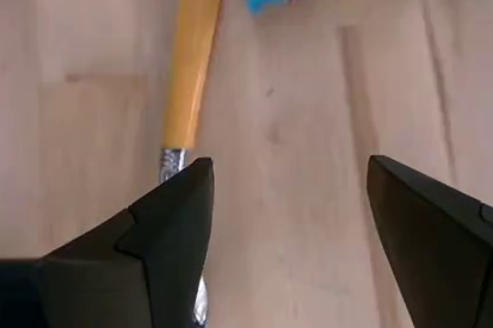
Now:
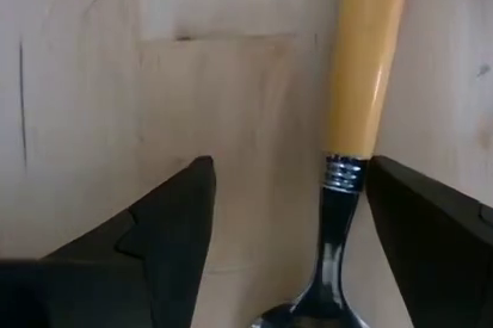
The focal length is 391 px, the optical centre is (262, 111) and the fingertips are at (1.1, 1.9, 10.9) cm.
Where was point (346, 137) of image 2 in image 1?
[176, 135]
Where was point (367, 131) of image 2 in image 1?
[188, 128]
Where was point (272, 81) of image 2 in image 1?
[131, 105]
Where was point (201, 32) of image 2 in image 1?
[82, 75]
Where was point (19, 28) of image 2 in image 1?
out of view
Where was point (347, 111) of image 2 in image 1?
[176, 118]
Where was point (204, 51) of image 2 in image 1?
[85, 88]
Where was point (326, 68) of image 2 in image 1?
[167, 94]
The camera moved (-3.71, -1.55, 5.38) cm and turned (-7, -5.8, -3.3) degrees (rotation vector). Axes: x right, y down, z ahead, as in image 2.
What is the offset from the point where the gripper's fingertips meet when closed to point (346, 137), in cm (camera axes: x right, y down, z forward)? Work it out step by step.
In image 1: (176, 135)
Lens distortion: small
Corrected for the turn = (176, 135) rotated by (7, 5.8, 3.3) degrees = (217, 83)
Disparity in x = 217 - 346 = -129 px
Pixels from centre = 217 - 262 = -45 px
Depth = (focal length * move right - pixels from centre * move ahead) / disparity = (391 * (-3.71) - (-45) * 5.38) / (-129) = (-1450.61 - (-242.1)) / (-129) = -1208.51 / (-129) = 9.4 cm
Right of the camera = (x - centre x) * depth / focal length = (346 - 262) * 9.4 / 391 = 2.0 cm
Down from the camera = (y - centre y) * depth / focal length = (137 - 111) * 9.4 / 391 = 0.6 cm
From the fingertips = (right, down, depth) - fingertips = (2.0, 0.6, 9.4) - (1.1, 1.9, 10.9) = (0.9, -1.3, -1.5) cm
Would closing now pinch that exact spot? maybe
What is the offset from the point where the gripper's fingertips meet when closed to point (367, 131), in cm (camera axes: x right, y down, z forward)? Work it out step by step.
In image 1: (188, 128)
Lens distortion: small
Corrected for the turn = (188, 128) rotated by (7, 5.8, 3.3) degrees = (229, 77)
Disparity in x = 229 - 367 = -138 px
Pixels from centre = 229 - 262 = -33 px
Depth = (focal length * move right - pixels from centre * move ahead) / disparity = (391 * (-3.71) - (-33) * 5.38) / (-138) = (-1450.61 - (-177.54)) / (-138) = -1273.07 / (-138) = 9.2 cm
Right of the camera = (x - centre x) * depth / focal length = (367 - 262) * 9.2 / 391 = 2.5 cm
Down from the camera = (y - centre y) * depth / focal length = (131 - 111) * 9.2 / 391 = 0.5 cm
From the fingertips = (right, down, depth) - fingertips = (2.5, 0.5, 9.2) - (1.1, 1.9, 10.9) = (1.4, -1.4, -1.7) cm
Would closing now pinch that exact spot? no
